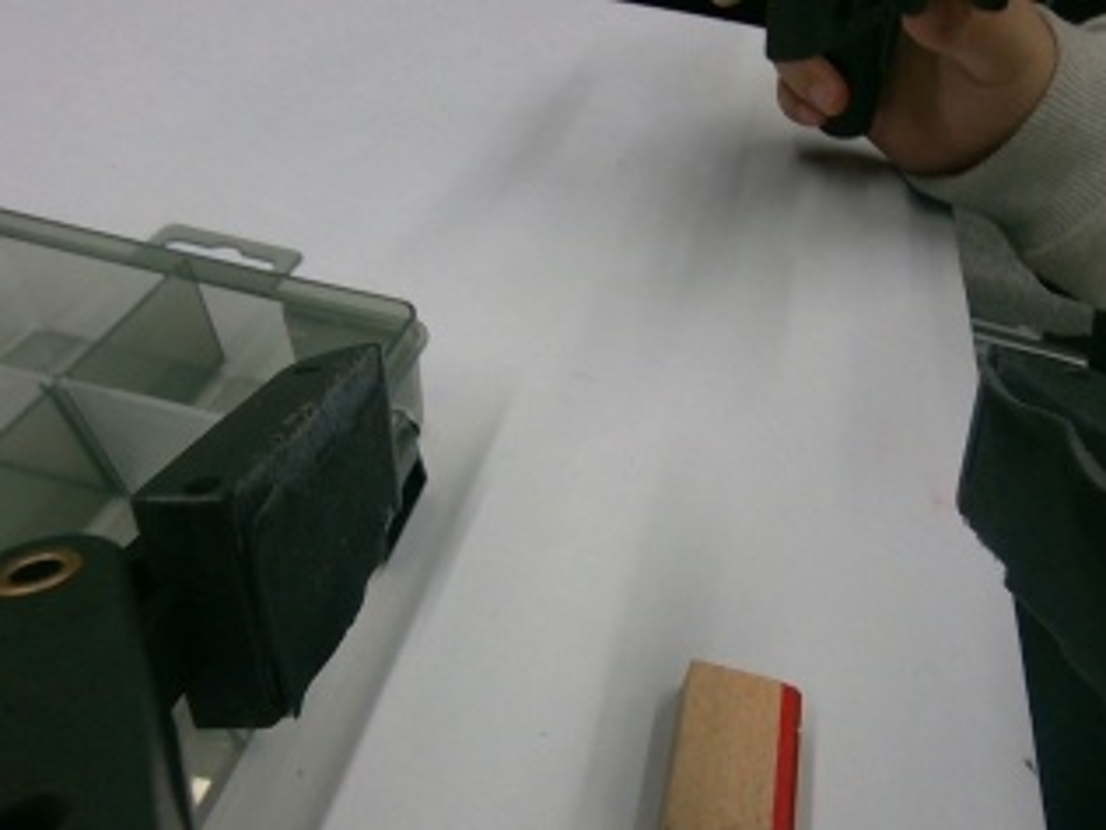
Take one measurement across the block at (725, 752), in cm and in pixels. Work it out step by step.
True size: about 2.6 cm
Opposite edges: (672, 750), (798, 756)
Size in the image = sqrt((798 - 672)^2 + (756 - 750)^2) = 126 px
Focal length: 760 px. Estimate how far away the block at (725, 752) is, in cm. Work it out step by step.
Depth = focal length * true size / size in the image = 760 * 2.6 / 126 = 15.7 cm
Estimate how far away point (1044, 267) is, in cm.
32.5
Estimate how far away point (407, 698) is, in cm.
16.9
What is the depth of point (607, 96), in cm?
37.5
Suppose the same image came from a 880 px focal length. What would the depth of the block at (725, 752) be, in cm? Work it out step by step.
Depth = focal length * true size / size in the image = 880 * 2.6 / 126 = 18.2 cm
